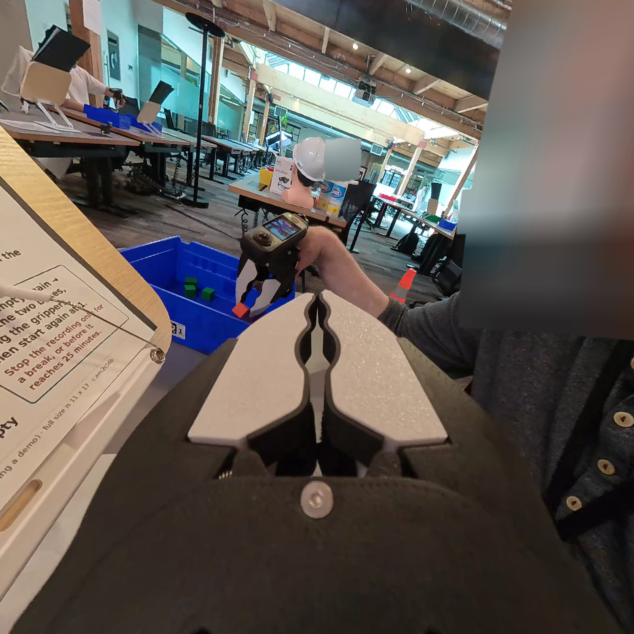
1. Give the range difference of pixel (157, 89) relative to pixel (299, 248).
About 220.3 cm.
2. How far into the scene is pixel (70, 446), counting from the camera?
About 14.0 cm.
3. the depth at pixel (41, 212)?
About 18.4 cm.
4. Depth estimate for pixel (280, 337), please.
About 9.5 cm.
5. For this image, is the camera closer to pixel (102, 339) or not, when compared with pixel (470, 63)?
Yes.
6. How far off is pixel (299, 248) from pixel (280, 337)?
About 34.7 cm.
